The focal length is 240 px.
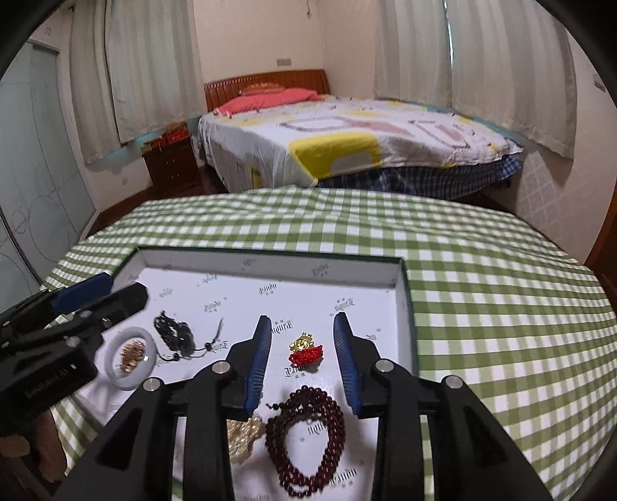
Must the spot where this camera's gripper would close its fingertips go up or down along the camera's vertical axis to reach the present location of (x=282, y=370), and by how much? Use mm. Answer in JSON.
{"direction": "down", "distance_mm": 46}

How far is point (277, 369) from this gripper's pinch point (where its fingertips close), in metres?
0.065

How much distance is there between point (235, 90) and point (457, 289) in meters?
2.524

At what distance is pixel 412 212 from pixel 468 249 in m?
0.137

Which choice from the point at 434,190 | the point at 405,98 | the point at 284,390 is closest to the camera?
the point at 284,390

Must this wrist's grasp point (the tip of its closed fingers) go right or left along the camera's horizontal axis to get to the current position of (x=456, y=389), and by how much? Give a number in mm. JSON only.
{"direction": "right", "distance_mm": 53}

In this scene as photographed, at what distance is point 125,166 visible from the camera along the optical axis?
68.80 inches

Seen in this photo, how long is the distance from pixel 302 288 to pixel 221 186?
1.879 meters

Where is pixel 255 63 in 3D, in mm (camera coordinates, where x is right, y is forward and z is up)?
(-467, 1771, 2108)

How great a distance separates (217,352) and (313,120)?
73.0cm

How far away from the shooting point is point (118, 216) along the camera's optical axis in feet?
5.757

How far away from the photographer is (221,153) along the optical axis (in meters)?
1.051

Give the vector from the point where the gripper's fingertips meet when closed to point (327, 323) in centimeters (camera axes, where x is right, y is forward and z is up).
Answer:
(2.2, 6.9, -1.5)

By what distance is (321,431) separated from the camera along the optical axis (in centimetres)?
13.1

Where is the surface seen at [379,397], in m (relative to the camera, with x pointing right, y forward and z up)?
(0.026, 0.066, -0.044)

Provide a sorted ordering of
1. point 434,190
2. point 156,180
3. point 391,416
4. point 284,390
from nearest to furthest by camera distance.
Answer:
1. point 391,416
2. point 284,390
3. point 434,190
4. point 156,180

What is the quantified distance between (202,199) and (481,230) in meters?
0.558

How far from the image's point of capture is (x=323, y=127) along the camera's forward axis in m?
0.544

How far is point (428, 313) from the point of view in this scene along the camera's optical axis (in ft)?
0.633

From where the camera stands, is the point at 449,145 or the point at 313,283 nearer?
the point at 313,283

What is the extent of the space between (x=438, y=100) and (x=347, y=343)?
180.1 centimetres

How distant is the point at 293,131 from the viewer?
53.3 centimetres

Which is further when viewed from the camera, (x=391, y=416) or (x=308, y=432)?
(x=308, y=432)

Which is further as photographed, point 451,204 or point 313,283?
point 451,204

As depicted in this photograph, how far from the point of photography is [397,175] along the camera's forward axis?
1.735 feet

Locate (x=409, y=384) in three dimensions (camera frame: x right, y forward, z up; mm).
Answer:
(37, 66, -40)

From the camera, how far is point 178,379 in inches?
6.51
